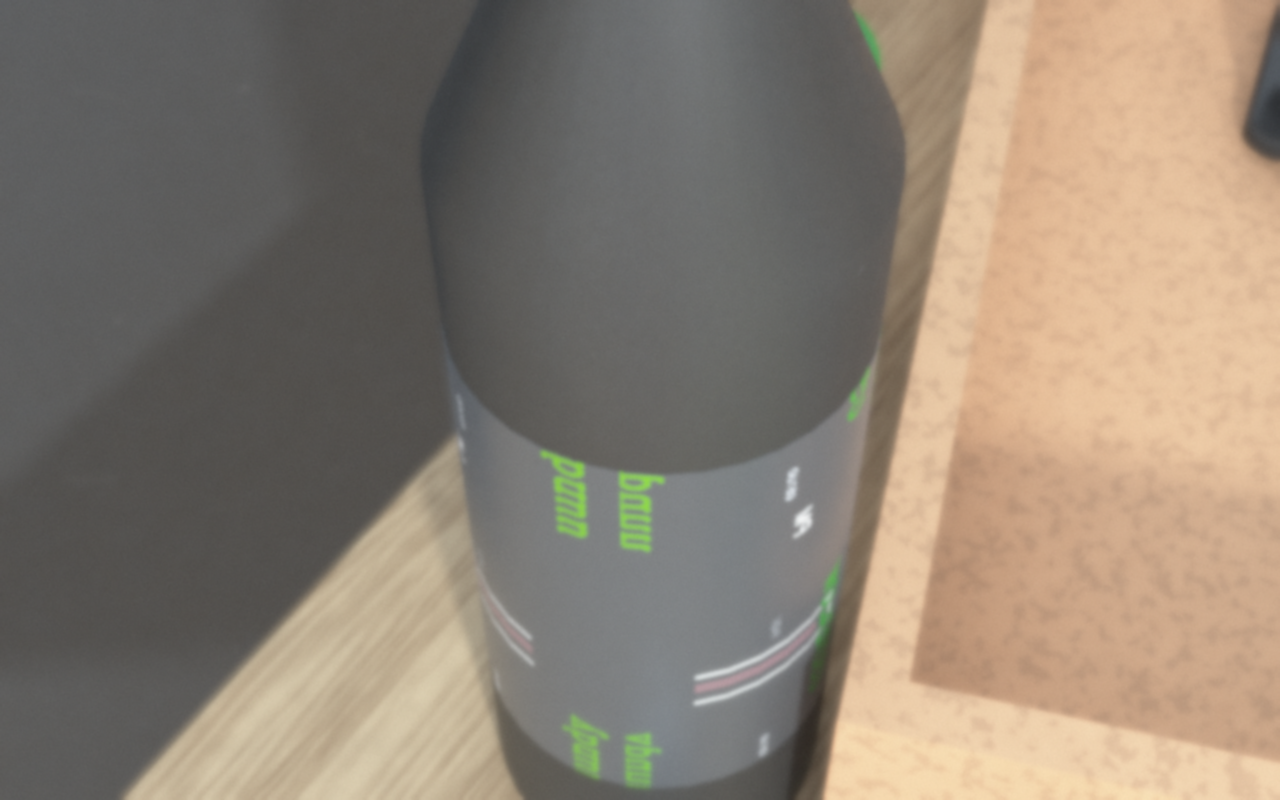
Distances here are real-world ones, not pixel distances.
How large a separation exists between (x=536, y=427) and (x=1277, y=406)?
0.881 feet

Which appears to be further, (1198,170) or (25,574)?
(25,574)

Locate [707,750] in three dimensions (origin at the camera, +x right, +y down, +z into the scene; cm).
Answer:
(1.4, 7.1, 35.5)

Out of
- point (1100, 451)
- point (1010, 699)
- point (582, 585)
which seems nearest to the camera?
point (582, 585)

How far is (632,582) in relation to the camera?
305mm

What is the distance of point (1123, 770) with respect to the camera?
0.327 meters

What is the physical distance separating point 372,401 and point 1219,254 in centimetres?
43.7

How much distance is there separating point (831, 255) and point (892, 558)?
116mm

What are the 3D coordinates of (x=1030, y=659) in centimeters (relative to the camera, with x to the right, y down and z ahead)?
(9.4, 6.2, 42.4)

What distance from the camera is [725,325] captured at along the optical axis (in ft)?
0.831

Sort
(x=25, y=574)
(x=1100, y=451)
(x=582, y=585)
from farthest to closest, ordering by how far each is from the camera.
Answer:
(x=25, y=574) > (x=1100, y=451) > (x=582, y=585)

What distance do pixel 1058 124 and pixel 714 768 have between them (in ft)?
0.870

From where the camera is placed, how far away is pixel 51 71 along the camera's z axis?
1.824 ft

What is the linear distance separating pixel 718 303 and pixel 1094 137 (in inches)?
12.62

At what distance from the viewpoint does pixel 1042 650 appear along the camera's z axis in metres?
0.426

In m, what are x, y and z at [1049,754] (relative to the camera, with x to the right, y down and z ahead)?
(0.076, 0.066, 0.329)

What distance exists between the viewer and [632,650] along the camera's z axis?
323 mm

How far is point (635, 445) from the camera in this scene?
0.900 feet

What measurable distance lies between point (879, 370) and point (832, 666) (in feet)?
0.312

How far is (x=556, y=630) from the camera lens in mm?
327

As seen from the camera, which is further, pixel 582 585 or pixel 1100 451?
pixel 1100 451

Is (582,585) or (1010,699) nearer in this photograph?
(582,585)

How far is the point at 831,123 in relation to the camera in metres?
0.249
